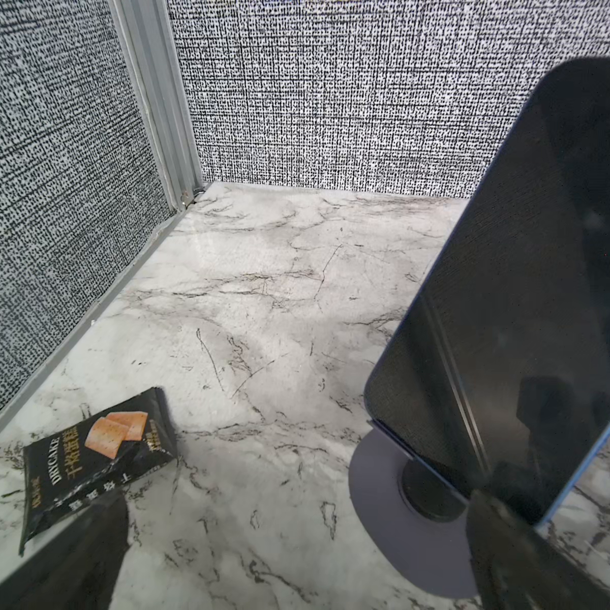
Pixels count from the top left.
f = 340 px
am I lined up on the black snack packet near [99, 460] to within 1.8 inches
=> No
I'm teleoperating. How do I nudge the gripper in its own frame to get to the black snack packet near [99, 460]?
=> Left: 3.8 inches; down: 2.1 inches; forward: 2.4 inches
